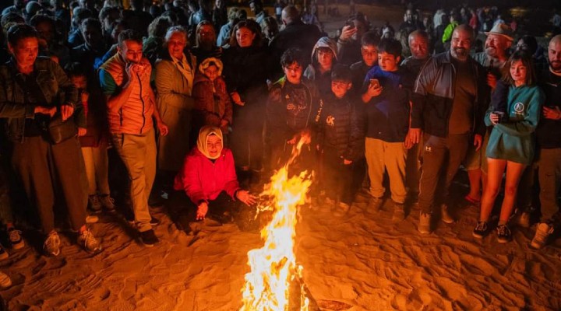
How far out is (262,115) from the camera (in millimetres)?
6773

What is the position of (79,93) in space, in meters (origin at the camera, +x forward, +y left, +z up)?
(4.97, 2.29, 0.70)

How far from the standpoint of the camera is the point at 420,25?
17062mm

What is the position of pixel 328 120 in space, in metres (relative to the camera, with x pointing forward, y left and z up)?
(5.97, -0.65, 0.47)

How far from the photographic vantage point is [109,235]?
18.2 ft

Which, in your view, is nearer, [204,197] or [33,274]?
[33,274]

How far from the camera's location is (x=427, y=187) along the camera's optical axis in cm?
562

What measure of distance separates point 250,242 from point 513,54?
3791 millimetres

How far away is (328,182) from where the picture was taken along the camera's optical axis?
6355 mm

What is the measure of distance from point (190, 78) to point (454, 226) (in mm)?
4122

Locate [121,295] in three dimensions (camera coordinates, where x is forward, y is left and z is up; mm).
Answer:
(4484, 1624, -1433)

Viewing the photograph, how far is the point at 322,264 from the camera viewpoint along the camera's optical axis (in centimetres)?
509

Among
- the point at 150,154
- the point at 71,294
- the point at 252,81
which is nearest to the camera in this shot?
the point at 71,294

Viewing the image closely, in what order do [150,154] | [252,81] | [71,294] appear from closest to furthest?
[71,294]
[150,154]
[252,81]

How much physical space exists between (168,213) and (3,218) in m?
1.97

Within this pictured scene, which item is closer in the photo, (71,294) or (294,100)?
(71,294)

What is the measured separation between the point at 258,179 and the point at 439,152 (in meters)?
2.87

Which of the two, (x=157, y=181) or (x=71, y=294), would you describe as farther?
(x=157, y=181)

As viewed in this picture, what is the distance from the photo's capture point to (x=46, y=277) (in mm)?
4699

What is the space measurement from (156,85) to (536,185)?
5.46m

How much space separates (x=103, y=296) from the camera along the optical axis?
14.6ft

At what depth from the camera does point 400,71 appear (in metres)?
5.78

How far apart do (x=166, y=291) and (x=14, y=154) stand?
2133 mm
